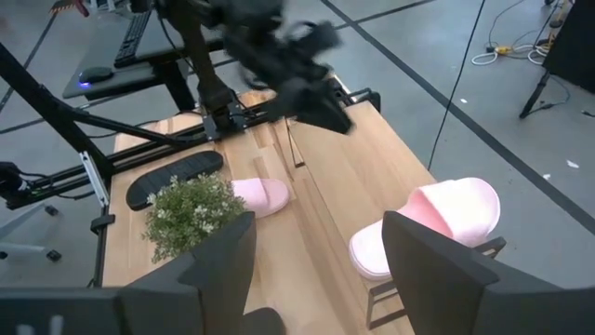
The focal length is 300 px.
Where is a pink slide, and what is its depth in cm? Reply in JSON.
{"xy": [263, 192], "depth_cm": 70.2}
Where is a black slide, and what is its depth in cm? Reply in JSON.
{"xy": [201, 163], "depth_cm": 79.1}
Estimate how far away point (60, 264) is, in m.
1.718
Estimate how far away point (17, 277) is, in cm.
170.6
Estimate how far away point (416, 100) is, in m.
2.181
